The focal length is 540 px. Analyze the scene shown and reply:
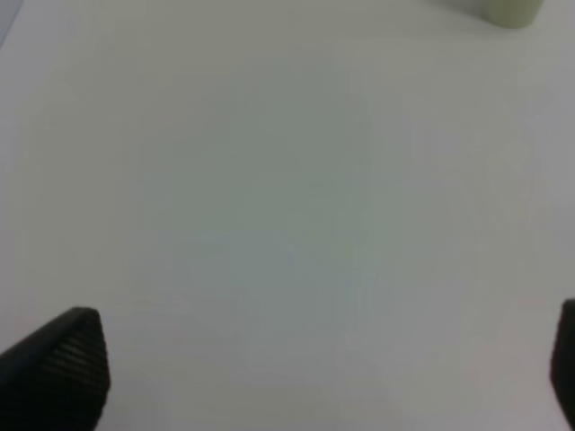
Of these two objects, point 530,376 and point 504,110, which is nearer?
point 530,376

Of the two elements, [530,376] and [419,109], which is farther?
[419,109]

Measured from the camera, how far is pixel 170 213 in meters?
0.326

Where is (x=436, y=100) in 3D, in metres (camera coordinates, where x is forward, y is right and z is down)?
(0.389, 0.102, -0.084)

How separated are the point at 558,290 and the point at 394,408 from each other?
0.378 ft

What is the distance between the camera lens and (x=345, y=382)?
0.266 metres

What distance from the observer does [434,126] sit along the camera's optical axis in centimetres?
37.3

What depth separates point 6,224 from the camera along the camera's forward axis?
1.045ft

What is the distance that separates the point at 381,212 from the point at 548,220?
0.099 metres

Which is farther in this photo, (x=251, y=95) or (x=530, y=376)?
(x=251, y=95)

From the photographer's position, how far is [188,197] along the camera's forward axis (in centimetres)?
33.3

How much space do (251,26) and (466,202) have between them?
0.226 metres

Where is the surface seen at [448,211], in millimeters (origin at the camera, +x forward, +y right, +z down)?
(329, 94, -4)

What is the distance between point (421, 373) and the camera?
269mm

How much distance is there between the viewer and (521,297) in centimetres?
29.5

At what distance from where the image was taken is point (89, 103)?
38.2 centimetres

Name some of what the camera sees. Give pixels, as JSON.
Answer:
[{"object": "pale green cup", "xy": [511, 10]}]

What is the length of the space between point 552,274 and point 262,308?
161mm
